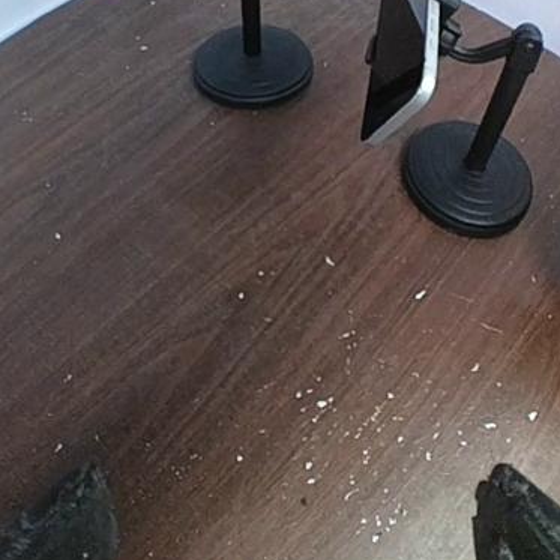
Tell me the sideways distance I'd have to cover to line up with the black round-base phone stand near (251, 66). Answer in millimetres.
Roughly 39 millimetres to the left for the black round-base phone stand near (251, 66).
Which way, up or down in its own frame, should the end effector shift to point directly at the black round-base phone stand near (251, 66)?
In the tool frame, the vertical direction toward the black round-base phone stand near (251, 66) is up.
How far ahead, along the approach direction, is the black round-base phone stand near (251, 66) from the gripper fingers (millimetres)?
It's 397 millimetres.
